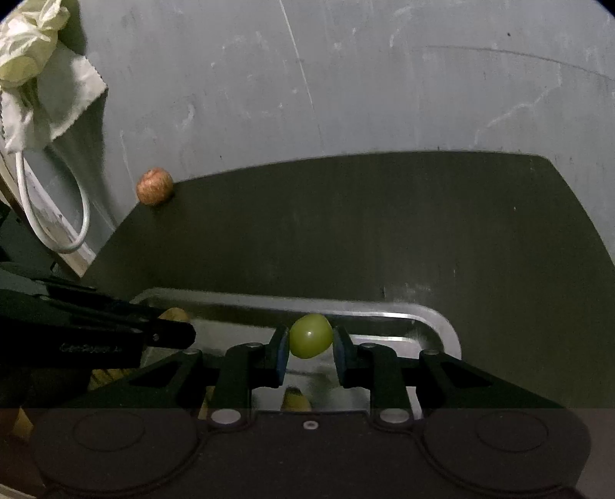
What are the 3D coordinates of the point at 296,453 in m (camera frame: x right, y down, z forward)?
(-0.002, 0.034, 0.044)

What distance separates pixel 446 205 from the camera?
0.270 metres

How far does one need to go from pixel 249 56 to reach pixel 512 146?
37.2 centimetres

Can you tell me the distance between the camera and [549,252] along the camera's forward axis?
0.649 feet

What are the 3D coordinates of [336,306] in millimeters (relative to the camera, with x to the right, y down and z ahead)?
(21, 31, 209)

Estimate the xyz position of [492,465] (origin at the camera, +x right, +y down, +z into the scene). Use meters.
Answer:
(0.033, 0.036, 0.034)

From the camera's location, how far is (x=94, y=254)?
2.024ft

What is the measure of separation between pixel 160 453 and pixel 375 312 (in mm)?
175

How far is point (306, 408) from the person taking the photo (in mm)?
157

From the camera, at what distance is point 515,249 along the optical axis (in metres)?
0.213

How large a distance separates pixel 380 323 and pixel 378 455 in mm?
159

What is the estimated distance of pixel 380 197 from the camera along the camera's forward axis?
30.3 cm

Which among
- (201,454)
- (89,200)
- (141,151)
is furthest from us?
(89,200)

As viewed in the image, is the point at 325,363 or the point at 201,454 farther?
the point at 325,363

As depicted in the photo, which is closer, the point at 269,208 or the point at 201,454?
the point at 201,454

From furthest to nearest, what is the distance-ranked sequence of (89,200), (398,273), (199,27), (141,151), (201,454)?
(89,200)
(141,151)
(199,27)
(398,273)
(201,454)

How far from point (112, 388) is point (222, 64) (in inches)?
15.81

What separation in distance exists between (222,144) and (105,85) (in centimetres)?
26.3

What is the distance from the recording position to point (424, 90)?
0.289 metres

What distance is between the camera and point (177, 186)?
1.542 feet

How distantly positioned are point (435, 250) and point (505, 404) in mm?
203

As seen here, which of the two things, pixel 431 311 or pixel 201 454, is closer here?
pixel 201 454

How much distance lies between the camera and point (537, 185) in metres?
0.254
